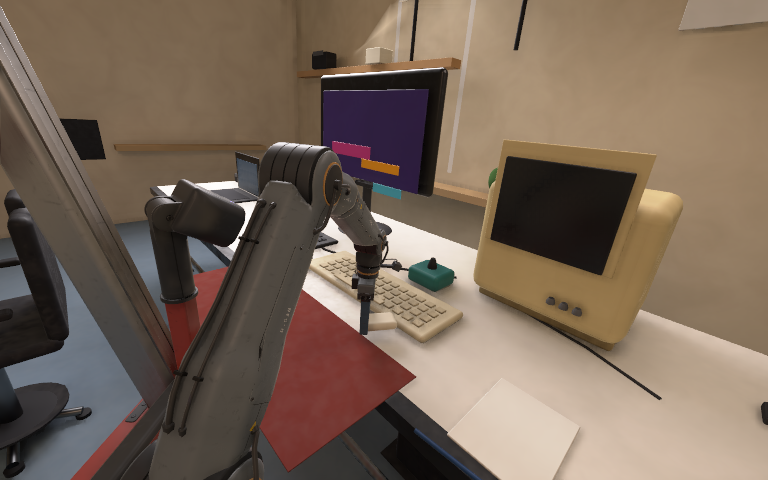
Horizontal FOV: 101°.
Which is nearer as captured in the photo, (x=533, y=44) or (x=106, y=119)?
(x=533, y=44)

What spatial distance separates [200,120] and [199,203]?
14.629 ft

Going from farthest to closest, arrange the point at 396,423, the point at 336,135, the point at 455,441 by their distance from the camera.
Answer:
the point at 336,135
the point at 396,423
the point at 455,441

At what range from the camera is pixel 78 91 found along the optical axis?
3.27 metres

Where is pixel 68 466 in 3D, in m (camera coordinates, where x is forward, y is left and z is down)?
(1.278, 1.265, 0.908)

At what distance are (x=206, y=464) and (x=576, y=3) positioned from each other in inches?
119.61

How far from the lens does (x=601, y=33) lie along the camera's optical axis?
2.13 metres

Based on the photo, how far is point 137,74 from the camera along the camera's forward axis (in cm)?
353.9

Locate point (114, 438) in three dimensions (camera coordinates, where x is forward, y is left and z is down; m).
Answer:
(0.496, 0.420, 0.309)

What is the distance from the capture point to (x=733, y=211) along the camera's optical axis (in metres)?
1.86

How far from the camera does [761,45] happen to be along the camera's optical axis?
5.484 ft

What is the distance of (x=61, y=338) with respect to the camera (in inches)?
47.73

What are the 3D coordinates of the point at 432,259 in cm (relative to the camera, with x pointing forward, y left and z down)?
(134.4, -20.5, 8.2)

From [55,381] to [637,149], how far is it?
12.034 feet

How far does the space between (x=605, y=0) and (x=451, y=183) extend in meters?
1.69

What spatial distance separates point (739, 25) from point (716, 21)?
11.2 centimetres

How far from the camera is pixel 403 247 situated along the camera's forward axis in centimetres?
175.3

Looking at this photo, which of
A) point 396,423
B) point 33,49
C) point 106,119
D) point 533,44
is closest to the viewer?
point 396,423

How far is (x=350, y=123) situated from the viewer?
6.079ft

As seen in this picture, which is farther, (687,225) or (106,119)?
(106,119)

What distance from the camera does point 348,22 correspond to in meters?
3.79

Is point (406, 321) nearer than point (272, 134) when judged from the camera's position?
Yes

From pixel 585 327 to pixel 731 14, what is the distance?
6.624 feet
